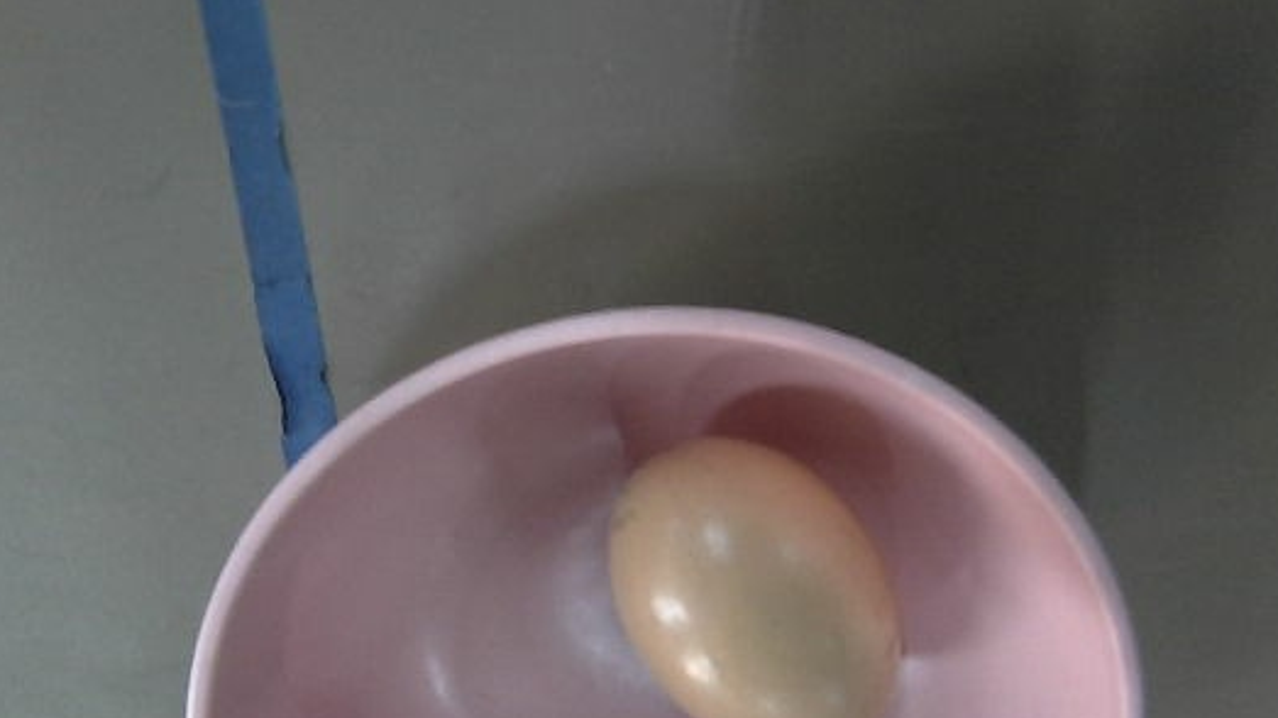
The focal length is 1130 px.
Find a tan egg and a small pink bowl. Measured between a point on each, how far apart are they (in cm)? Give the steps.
Tan egg: at (751, 589), depth ≈ 17.5 cm
Small pink bowl: at (409, 650), depth ≈ 19.4 cm
Offset across the image ≈ 5.9 cm
Depth offset = 19.4 − 17.5 = 1.9 cm
Straight-line distance = √(offset across the image² + depth offset²) = √(5.9² + 1.9²) = 6.2 cm
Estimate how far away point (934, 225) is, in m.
0.195
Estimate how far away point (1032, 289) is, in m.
0.200
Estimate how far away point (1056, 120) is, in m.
0.191
